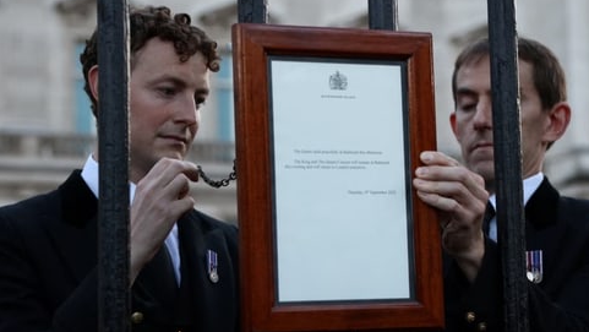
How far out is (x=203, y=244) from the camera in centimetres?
268

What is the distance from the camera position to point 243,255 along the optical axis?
1.69 meters

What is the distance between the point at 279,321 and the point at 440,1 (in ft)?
77.6

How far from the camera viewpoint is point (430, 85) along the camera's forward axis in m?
1.80

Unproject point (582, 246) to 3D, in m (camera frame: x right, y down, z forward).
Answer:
(0.54, 0.15, 2.49)

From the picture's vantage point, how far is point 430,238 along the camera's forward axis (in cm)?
178

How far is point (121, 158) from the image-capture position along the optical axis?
174 cm

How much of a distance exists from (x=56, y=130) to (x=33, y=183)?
97 cm

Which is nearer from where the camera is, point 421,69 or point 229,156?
point 421,69

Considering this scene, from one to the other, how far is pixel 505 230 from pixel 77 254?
90 cm

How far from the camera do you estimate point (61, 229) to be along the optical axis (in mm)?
2470

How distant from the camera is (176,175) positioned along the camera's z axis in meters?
1.88

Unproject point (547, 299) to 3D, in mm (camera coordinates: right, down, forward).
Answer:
(389, 205, 2052)

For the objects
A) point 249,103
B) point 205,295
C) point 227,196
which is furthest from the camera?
point 227,196

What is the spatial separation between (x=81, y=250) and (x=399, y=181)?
86cm

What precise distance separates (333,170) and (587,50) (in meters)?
23.8

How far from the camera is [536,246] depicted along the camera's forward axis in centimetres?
256

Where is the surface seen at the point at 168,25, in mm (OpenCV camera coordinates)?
(-248, -277, 2626)

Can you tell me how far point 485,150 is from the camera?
271 centimetres

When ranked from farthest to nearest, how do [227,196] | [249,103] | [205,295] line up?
[227,196] → [205,295] → [249,103]

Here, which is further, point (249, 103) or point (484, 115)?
point (484, 115)

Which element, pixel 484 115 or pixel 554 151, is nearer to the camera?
pixel 484 115

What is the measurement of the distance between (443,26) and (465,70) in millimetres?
22305
